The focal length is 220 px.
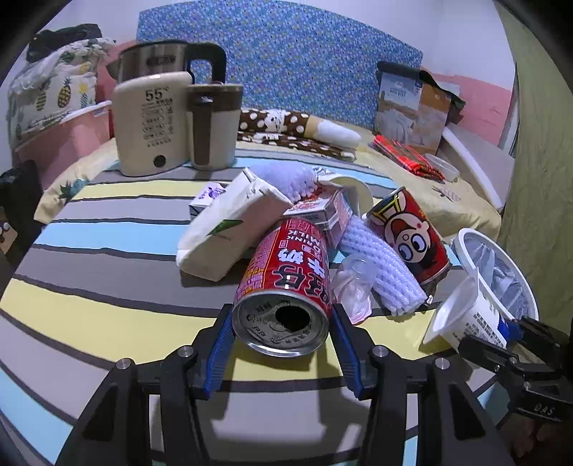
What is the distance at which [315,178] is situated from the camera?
192 millimetres

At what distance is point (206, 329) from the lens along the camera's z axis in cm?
9.1

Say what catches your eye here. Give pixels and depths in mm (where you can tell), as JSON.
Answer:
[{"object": "white paper bag", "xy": [233, 222], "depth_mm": 131}, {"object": "brown-lidded mug", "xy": [211, 125], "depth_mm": 248}, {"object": "pink carton", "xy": [322, 212], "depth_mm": 163}, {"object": "striped tablecloth", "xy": [90, 287]}, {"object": "cream kettle", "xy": [150, 118], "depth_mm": 227}, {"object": "red milk-drink can", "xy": [287, 272], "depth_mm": 103}]

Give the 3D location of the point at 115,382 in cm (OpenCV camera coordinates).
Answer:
(-5.9, 4.6, 5.0)

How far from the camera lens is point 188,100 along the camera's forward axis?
0.239 m

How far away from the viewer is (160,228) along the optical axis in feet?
0.646

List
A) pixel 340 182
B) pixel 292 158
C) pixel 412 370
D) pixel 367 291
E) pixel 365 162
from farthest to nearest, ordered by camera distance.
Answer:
pixel 365 162 > pixel 292 158 > pixel 340 182 > pixel 367 291 > pixel 412 370

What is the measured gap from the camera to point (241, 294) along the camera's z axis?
10.1cm

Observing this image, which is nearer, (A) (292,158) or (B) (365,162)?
(A) (292,158)

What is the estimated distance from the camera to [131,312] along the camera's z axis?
12.7 cm

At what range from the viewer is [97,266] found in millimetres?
146

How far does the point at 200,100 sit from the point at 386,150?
3.034 feet

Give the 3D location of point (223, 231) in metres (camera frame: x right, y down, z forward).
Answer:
(-0.037, -0.012, 0.133)

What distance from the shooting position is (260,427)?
9.2 centimetres

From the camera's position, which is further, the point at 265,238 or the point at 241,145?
the point at 241,145

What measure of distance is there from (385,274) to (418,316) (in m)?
0.054

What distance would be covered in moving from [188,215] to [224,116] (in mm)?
151

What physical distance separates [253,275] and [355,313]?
89 mm
